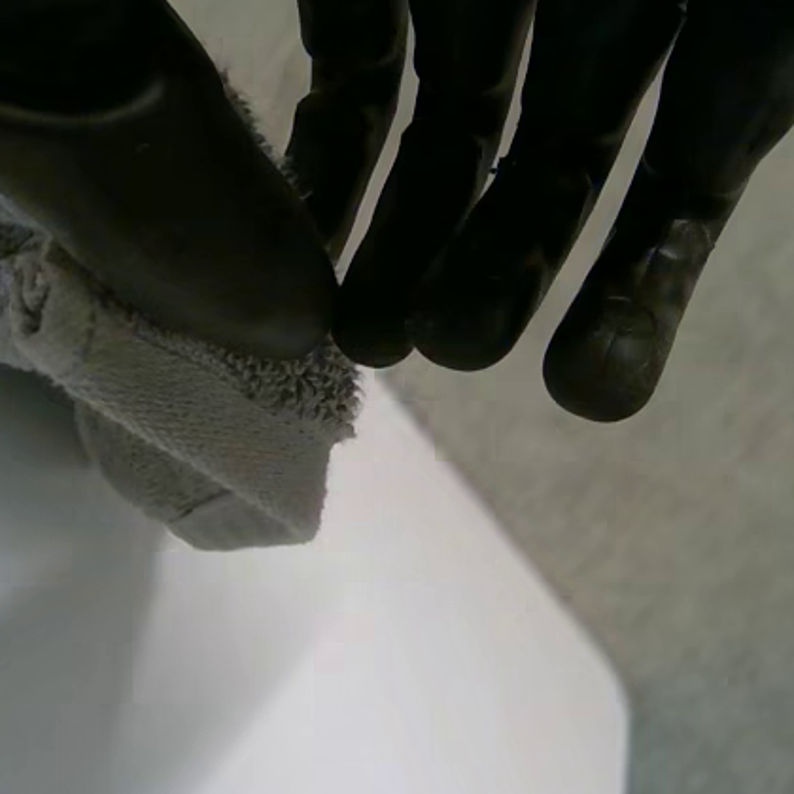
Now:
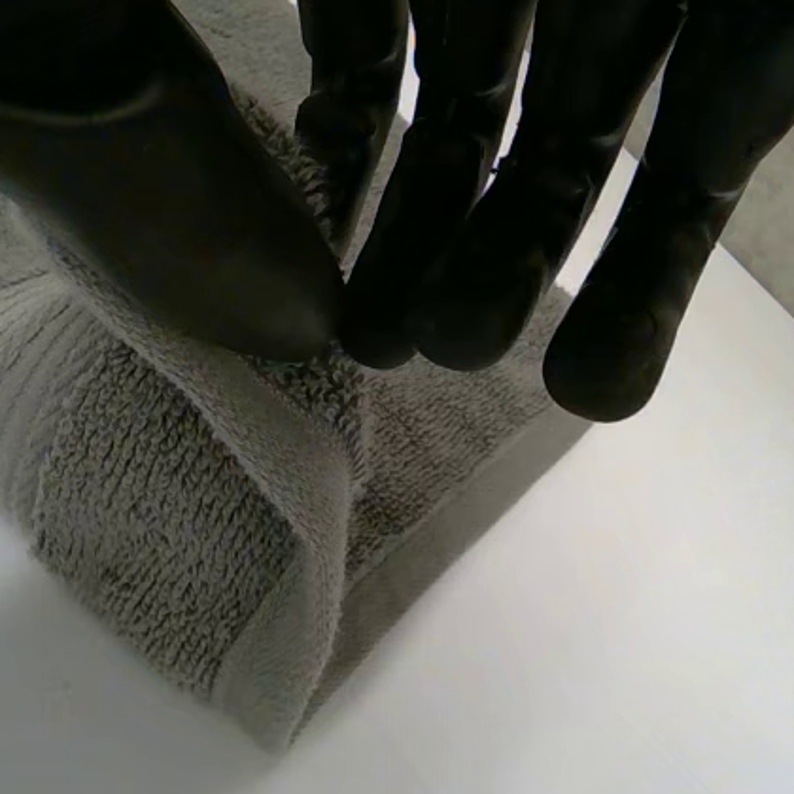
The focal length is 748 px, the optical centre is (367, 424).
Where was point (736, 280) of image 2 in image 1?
[389, 422]
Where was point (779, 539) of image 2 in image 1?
[361, 661]
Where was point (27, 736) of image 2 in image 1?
out of view
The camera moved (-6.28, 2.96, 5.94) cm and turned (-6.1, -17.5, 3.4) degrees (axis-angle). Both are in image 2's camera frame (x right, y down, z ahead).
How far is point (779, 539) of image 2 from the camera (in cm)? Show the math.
Match in image 1: (361, 661)
Lens distortion: small
Without the rotation = (361, 661) rotated by (6.1, 17.5, -3.4) degrees = (606, 578)
Shift in x = 606 - 779 = -173 px
Pixels from centre = 606 - 367 = 239 px
Depth = (focal length * move right - pixels from centre * move ahead) / shift = (748 * (-6.28) - 239 * 5.94) / (-173) = (-4697.44 - 1419.66) / (-173) = -6117.1 / (-173) = 35.4 cm
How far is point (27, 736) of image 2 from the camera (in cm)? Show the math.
Match in image 1: out of view, so can't triangulate
Estimated depth ≈ 14.3 cm
